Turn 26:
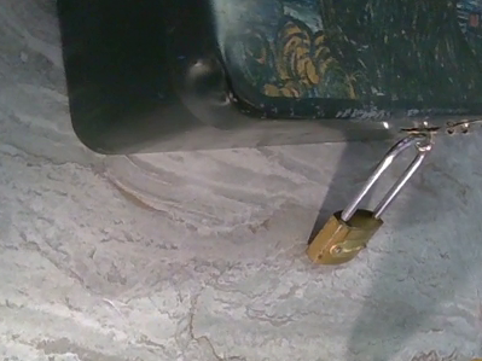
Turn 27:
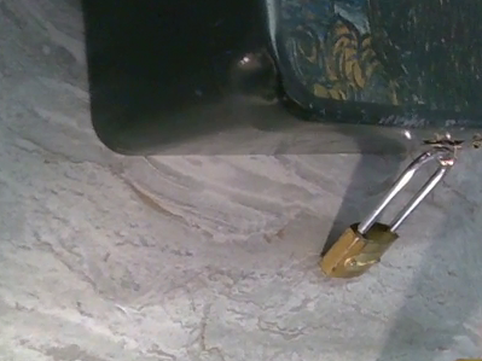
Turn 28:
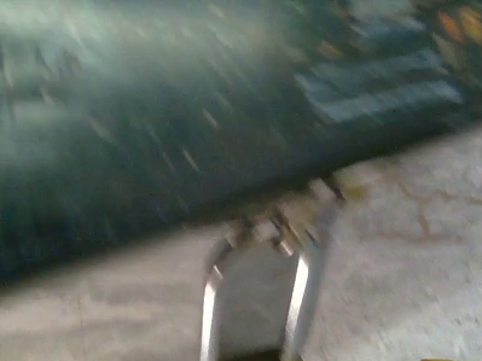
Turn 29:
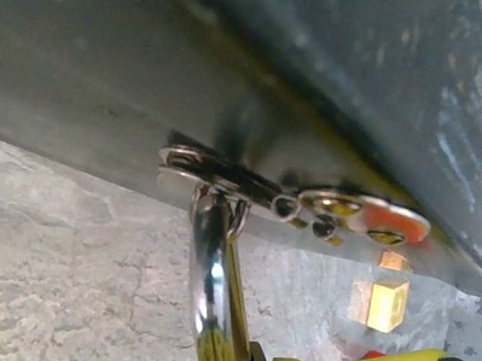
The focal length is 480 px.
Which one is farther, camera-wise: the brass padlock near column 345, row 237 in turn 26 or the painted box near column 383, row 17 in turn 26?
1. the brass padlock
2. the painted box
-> 1
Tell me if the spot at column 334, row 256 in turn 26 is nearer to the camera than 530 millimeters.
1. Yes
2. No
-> 1
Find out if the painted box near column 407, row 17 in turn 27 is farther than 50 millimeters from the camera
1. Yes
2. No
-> 1
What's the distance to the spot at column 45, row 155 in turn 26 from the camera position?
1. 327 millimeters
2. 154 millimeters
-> 2
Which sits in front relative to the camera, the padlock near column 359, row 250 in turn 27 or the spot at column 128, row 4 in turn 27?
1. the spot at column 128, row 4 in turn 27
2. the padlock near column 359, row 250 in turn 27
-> 1
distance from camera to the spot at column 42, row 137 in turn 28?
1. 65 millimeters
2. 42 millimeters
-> 2
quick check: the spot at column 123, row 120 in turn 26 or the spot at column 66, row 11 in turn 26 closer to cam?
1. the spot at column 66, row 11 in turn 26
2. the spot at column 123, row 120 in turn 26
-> 2
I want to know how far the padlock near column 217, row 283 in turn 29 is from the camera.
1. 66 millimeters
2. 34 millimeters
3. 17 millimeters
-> 1
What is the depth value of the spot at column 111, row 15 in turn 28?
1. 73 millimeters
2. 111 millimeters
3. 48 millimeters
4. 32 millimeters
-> 3
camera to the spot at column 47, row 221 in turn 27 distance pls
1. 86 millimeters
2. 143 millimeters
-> 2
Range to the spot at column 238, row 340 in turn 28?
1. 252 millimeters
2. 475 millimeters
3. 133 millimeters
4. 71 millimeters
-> 3
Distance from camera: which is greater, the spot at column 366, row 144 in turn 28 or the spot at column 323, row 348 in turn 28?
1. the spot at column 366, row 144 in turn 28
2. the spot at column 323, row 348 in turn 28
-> 2
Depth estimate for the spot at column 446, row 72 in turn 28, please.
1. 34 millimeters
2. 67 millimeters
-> 2
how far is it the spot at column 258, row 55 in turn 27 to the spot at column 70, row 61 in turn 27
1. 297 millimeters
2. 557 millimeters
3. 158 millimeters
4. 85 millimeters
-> 4
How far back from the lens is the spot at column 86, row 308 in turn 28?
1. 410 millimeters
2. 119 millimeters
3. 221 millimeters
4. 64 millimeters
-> 2
